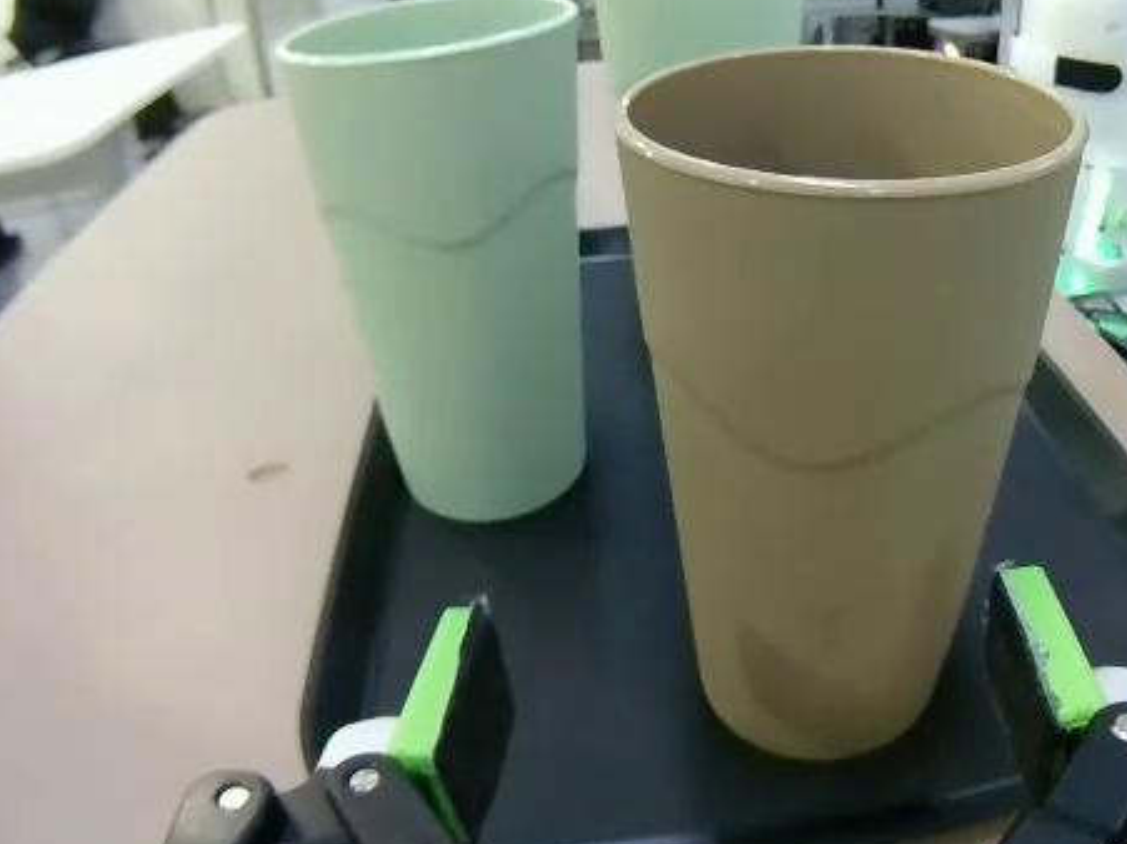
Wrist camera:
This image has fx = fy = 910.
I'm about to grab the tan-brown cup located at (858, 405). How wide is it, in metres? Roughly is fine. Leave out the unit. 0.07
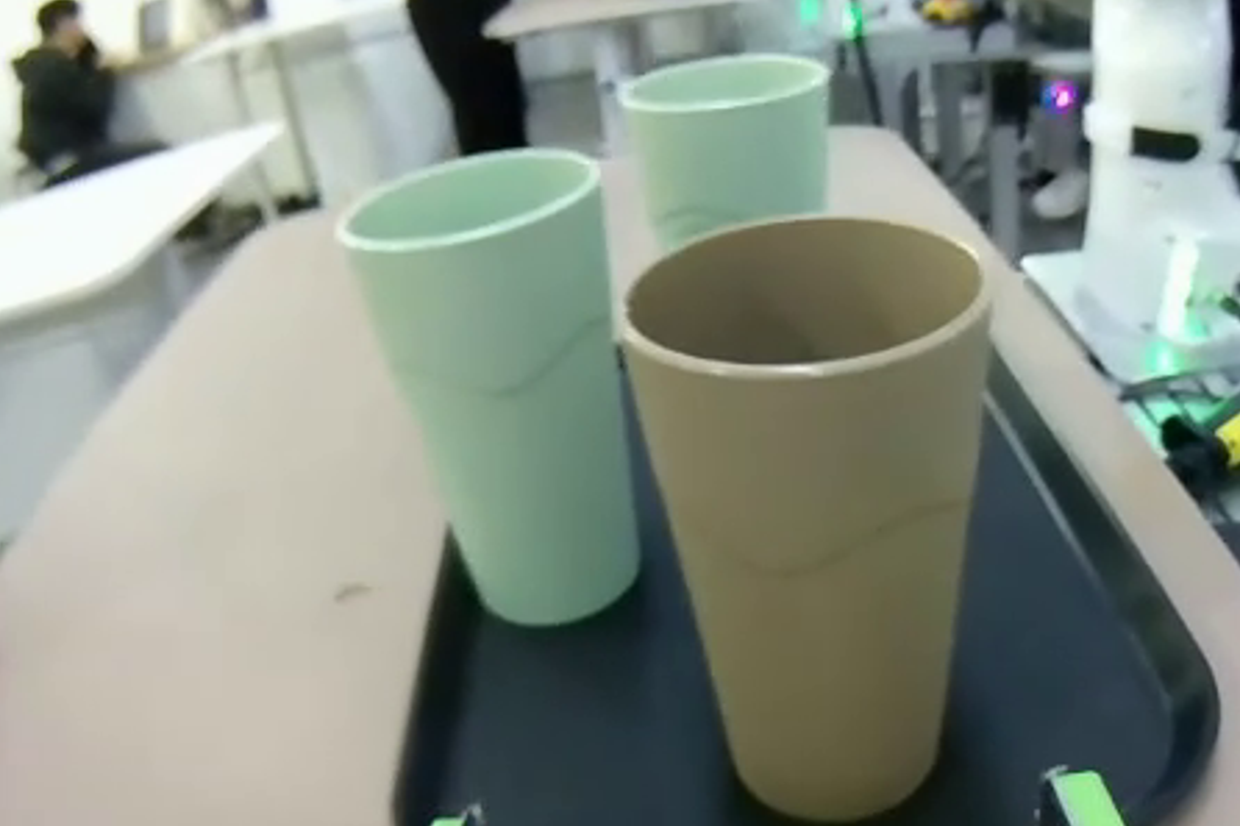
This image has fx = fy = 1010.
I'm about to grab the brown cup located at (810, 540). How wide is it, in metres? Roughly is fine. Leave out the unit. 0.07
